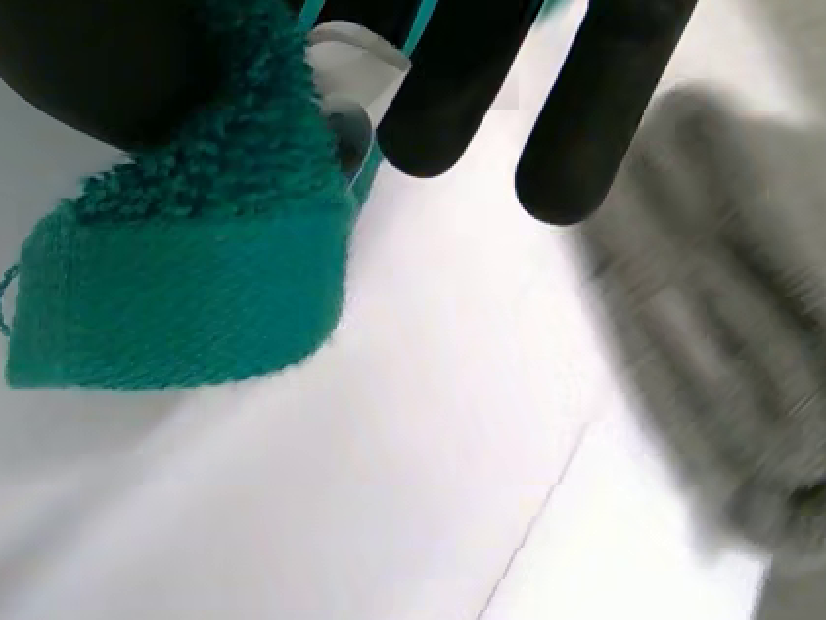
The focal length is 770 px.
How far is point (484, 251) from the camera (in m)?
0.292
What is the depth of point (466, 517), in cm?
24.6
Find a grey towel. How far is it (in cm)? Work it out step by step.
Location: (719, 243)
Opposite edges: (674, 92), (818, 563)
Apparent span = √((818 − 674)² + (563 − 92)²) = 493 px
Actual span ≈ 18.3 cm
Distance from the camera = focal length × actual span / apparent span = 770 × 18.3 / 493 = 28.6 cm
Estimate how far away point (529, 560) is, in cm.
25.8
